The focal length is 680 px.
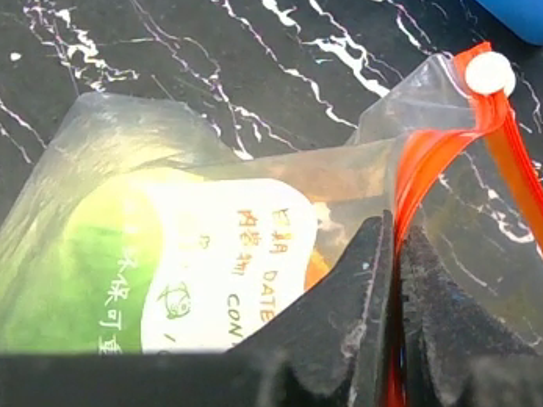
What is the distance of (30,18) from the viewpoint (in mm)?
398

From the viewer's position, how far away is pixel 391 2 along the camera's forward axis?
465 millimetres

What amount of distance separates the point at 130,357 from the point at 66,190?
0.341 meters

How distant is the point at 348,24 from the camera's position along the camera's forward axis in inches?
17.70

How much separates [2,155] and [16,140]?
1.0cm

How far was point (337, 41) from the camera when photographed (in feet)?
1.452

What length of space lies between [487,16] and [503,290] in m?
0.208

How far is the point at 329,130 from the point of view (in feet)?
1.377

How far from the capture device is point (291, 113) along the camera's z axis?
418 millimetres

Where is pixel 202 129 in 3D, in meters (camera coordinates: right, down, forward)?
(-0.037, -0.043, 0.397)

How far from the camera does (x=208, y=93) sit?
1.345ft

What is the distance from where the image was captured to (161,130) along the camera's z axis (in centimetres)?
39.0

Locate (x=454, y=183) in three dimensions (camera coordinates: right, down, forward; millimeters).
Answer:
(120, -12, 430)

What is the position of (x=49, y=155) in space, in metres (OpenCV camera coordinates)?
(-0.109, -0.025, 0.368)

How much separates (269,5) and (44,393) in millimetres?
426

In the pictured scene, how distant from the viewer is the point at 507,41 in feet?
1.575

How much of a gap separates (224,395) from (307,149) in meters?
0.381
